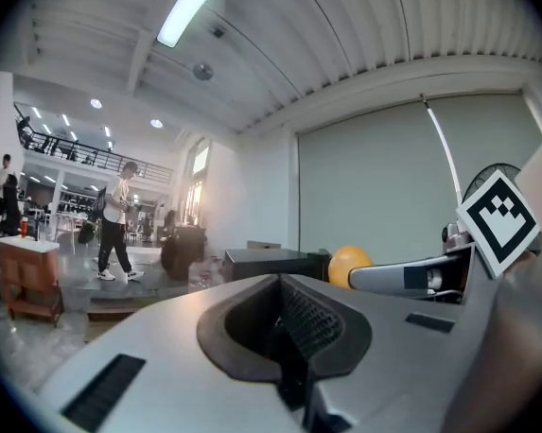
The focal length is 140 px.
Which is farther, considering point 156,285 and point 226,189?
point 226,189

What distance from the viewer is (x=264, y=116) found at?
222.6cm

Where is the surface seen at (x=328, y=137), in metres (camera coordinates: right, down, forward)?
(0.837, -1.147, 1.812)

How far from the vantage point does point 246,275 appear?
1.701 feet

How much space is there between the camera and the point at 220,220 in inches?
114.09

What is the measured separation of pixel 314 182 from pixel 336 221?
616mm

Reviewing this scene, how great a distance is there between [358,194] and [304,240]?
917mm

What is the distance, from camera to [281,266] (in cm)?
57.4

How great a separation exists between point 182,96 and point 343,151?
2.58m

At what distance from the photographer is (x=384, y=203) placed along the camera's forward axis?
4.305 ft

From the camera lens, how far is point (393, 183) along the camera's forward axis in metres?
1.26

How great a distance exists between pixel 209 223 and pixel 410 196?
3.61 meters

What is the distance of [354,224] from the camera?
151.3 centimetres

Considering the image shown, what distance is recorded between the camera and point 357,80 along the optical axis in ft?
4.04

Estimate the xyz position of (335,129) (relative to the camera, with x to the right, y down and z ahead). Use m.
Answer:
(0.934, -1.272, 1.754)

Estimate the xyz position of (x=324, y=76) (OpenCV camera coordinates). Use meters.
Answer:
(0.709, -1.884, 1.338)

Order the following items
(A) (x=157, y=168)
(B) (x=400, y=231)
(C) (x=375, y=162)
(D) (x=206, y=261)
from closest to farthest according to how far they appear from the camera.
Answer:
(B) (x=400, y=231)
(C) (x=375, y=162)
(D) (x=206, y=261)
(A) (x=157, y=168)

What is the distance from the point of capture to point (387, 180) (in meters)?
1.30

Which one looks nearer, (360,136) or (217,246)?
(360,136)

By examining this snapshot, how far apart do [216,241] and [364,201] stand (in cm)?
276.4

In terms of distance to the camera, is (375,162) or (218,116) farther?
(218,116)

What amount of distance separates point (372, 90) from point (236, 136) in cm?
253.1

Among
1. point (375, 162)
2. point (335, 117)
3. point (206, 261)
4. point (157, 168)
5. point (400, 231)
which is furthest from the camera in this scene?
point (157, 168)
